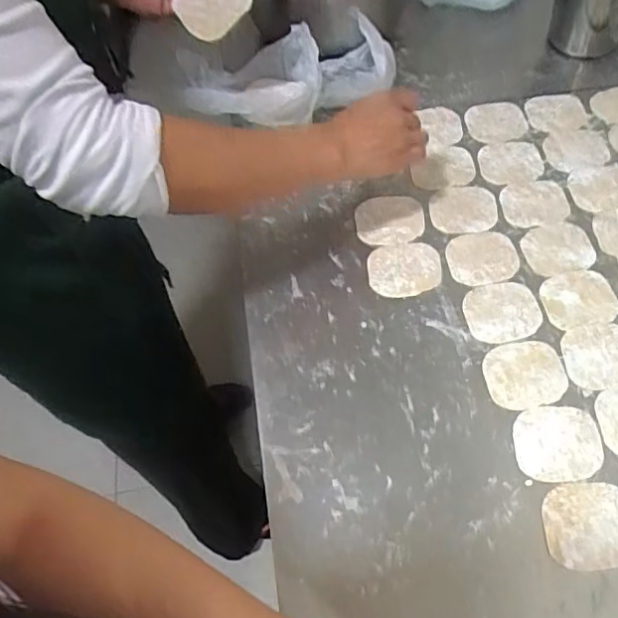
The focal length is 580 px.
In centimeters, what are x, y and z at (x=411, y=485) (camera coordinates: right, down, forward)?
(9.5, 16.1, 50.8)

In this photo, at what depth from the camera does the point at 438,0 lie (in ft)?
3.299

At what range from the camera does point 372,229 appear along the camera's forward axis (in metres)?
0.709

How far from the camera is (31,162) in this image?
46.9cm

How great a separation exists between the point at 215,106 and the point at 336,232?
20.7cm

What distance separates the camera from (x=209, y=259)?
5.784 feet

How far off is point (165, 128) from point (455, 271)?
1.079 ft

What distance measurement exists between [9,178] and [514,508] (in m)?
0.552

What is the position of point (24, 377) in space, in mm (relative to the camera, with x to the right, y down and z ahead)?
(-337, 87, 752)

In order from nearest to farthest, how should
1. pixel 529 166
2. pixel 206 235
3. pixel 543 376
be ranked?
pixel 543 376 < pixel 529 166 < pixel 206 235

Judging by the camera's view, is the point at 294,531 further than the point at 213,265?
No

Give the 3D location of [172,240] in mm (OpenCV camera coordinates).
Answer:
(-373, -182, 1750)

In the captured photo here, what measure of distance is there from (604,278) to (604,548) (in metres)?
0.304

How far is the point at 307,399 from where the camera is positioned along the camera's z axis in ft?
1.889

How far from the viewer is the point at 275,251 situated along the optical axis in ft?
2.347

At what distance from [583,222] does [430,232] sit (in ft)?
0.611

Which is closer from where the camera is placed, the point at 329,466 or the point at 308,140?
the point at 329,466

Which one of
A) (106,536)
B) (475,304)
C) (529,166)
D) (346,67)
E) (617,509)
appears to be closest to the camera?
(106,536)

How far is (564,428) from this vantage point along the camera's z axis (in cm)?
51.7

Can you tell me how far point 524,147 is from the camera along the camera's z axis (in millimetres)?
763

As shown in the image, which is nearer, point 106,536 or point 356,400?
point 106,536

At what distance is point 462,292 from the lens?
2.086 feet

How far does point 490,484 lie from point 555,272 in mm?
271
